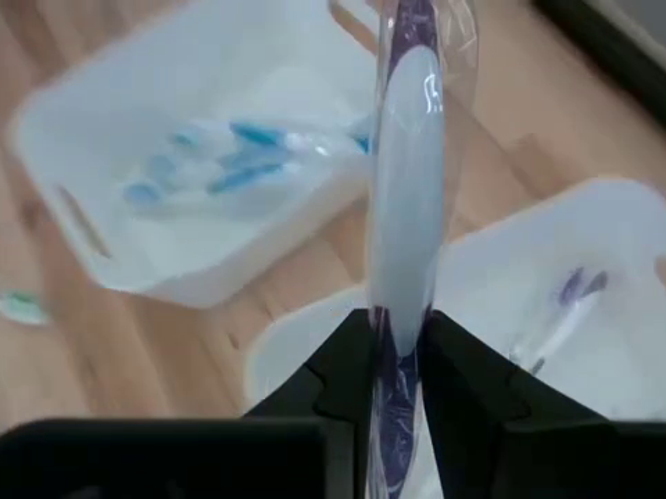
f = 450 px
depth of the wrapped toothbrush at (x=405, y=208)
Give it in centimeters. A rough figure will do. 10 cm
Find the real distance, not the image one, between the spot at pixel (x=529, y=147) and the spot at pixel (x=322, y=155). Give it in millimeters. 150 mm
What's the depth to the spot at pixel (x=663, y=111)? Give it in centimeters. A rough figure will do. 29 cm
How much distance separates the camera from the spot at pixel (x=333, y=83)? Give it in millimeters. 327 mm
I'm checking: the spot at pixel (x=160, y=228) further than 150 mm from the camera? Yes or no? yes
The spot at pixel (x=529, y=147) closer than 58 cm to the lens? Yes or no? yes
